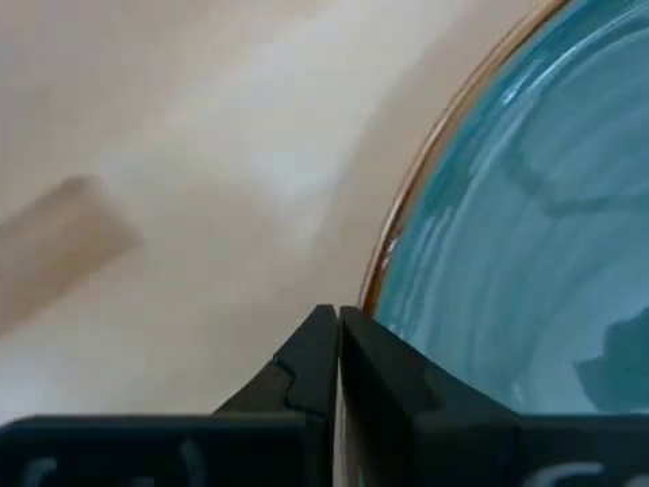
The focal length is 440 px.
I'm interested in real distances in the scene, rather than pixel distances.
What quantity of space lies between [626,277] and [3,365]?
194 mm

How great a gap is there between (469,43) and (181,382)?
5.20 inches

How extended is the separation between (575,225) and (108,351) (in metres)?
0.147

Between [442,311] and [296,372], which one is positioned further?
[442,311]

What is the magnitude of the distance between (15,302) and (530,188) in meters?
0.148

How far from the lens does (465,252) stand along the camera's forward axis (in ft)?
0.441

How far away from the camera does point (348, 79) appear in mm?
124

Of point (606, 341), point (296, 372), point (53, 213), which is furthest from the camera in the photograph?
point (606, 341)

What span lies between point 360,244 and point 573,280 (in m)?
0.073

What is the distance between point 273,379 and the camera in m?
0.066

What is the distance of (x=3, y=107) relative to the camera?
9.8 cm

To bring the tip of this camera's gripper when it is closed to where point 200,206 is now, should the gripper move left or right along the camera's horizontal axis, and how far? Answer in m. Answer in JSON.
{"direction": "left", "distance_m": 0.037}

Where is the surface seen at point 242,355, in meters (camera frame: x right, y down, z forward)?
(-0.025, 0.033, 0.129)

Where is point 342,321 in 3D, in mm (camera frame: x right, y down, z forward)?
(4, 17, 95)

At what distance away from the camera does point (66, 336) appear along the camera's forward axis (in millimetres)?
111

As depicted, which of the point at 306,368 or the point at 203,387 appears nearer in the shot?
the point at 306,368

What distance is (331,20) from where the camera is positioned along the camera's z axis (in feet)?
0.394

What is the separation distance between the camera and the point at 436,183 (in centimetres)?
13.3

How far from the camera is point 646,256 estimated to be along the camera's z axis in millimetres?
157

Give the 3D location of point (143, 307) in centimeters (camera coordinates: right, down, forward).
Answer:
(-5.0, 1.8, 11.7)

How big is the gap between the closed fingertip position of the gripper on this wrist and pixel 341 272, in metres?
0.027

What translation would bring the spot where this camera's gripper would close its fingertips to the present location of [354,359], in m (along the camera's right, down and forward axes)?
(0.002, 0.002, -0.025)

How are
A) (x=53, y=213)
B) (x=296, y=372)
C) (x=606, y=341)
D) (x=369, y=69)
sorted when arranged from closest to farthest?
(x=296, y=372)
(x=53, y=213)
(x=369, y=69)
(x=606, y=341)

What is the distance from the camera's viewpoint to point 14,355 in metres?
0.108

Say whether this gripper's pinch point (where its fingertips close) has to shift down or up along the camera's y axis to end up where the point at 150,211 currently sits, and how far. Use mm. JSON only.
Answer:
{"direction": "up", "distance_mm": 29}

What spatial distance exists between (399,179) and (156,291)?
0.078 m

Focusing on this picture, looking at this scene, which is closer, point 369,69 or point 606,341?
point 369,69
